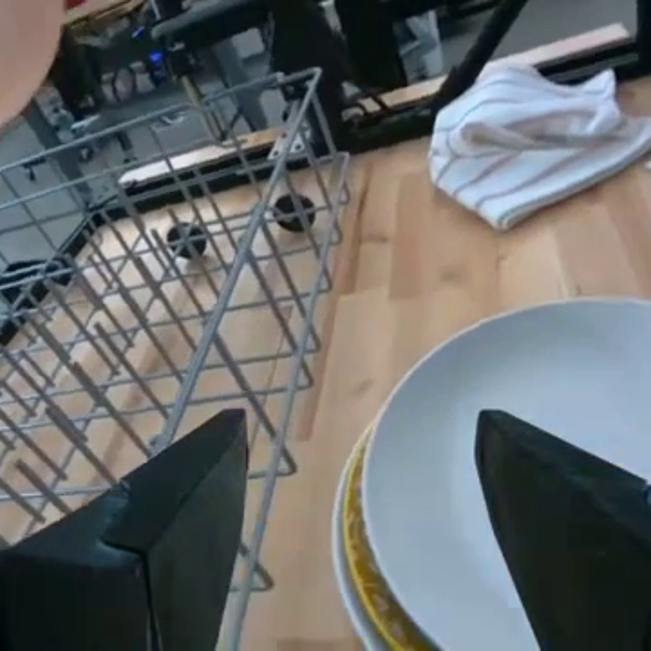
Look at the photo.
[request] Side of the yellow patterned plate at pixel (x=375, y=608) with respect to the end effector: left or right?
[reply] right
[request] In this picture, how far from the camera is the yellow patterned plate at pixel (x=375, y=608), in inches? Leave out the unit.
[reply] 9.9
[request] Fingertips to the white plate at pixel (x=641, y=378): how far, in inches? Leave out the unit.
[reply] 9.1
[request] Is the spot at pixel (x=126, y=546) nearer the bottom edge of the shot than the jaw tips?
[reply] yes
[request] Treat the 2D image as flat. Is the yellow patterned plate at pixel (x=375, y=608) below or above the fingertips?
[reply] below
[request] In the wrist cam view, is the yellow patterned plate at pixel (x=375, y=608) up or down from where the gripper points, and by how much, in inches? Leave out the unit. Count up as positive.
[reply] -5.6
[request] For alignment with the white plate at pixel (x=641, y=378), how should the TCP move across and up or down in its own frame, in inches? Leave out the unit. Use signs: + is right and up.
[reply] 5.9, -2.5
